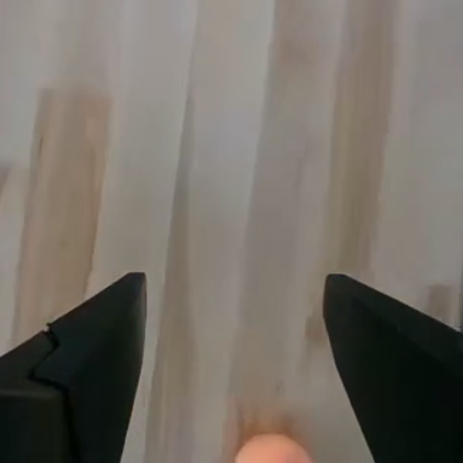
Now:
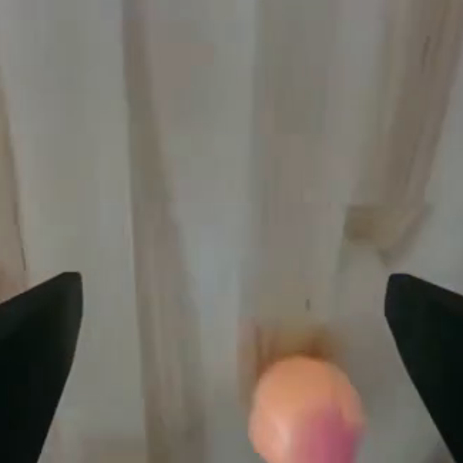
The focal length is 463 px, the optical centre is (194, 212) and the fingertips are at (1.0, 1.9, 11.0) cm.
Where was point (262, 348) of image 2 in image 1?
[243, 425]
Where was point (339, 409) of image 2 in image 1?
out of view
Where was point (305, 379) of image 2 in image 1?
[274, 445]
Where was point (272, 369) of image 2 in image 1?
[250, 442]
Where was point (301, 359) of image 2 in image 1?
[272, 434]
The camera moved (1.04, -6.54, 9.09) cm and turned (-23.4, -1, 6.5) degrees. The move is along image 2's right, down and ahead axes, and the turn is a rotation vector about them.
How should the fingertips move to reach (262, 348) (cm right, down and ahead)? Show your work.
Match in image 1: (243, 425)
Lens distortion: small
Without the rotation = (243, 425) rotated by (23.4, 1, -6.5) degrees = (258, 217)
Parallax in y = 217 − 348 = -131 px
Pixels from centre = 217 − 212 = 5 px
Depth = (focal length × move down − pixels from centre × move ahead) / parallax = (463 × (-6.54) − 5 × 9.09) / (-131) = (-3028.02 − 45.45) / (-131) = -3073.47 / (-131) = 23.5 cm
Right of the camera = (x − centre x) × depth / focal length = (262 − 194) × 23.5 / 463 = 3.5 cm
Down from the camera = (y − centre y) × depth / focal length = (348 − 212) × 23.5 / 463 = 6.9 cm
From the fingertips = (right, down, depth) − fingertips = (3.5, 6.9, 23.5) − (1.0, 1.9, 11.0) = (2.5, 5.0, 12.5) cm
Between the fingers? no
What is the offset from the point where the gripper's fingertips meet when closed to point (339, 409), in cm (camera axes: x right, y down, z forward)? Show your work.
Match in image 1: out of view, so can't triangulate
Estimated depth ≈ 21.0 cm
Right of the camera = (x − centre x) × depth / focal length = (339 − 194) × 21.0 / 463 = 6.6 cm
Down from the camera = (y − centre y) × depth / focal length = (409 − 212) × 21.0 / 463 = 8.9 cm
From the fingertips = (right, down, depth) − fingertips = (6.6, 8.9, 21.0) − (1.0, 1.9, 11.0) = (5.6, 7.0, 10.0) cm
Between the fingers? no
